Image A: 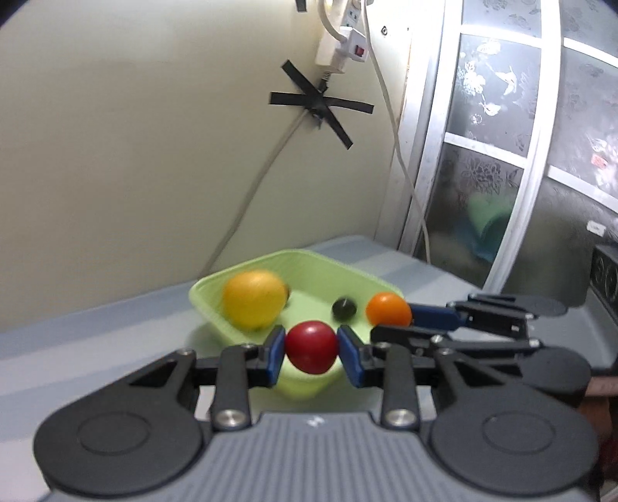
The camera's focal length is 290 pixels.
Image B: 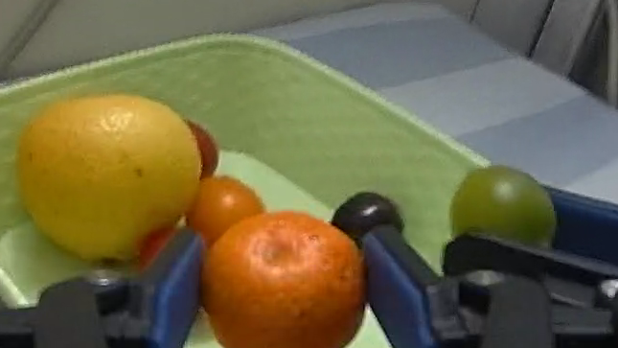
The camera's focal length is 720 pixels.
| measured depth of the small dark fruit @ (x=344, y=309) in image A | 31.8 centimeters |
